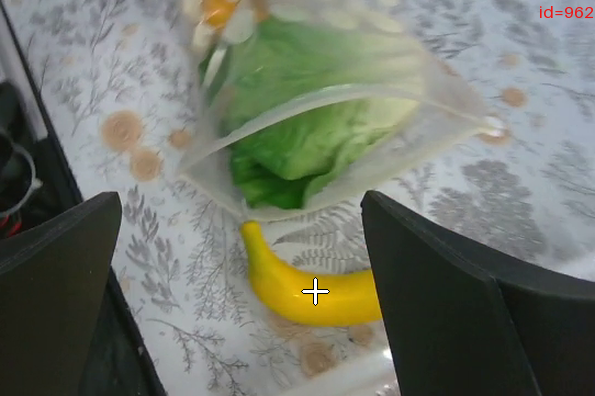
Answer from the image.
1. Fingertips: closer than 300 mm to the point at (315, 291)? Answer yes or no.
Yes
